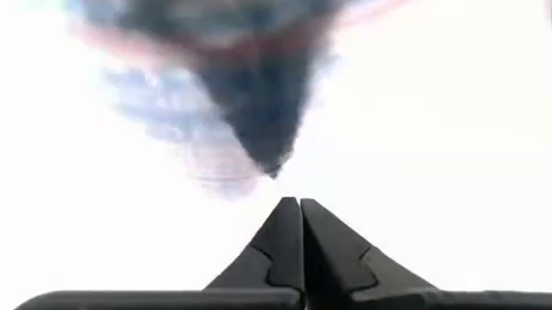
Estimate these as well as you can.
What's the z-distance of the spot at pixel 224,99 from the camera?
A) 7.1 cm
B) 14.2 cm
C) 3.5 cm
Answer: B)
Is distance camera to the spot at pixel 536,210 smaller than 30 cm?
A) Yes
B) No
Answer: A)
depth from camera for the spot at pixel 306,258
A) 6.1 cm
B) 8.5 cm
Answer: B)
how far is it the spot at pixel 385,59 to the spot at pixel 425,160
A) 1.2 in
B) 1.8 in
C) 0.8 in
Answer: B)
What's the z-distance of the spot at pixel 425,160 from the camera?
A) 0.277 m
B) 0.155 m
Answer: B)
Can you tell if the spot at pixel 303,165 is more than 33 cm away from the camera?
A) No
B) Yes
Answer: A)
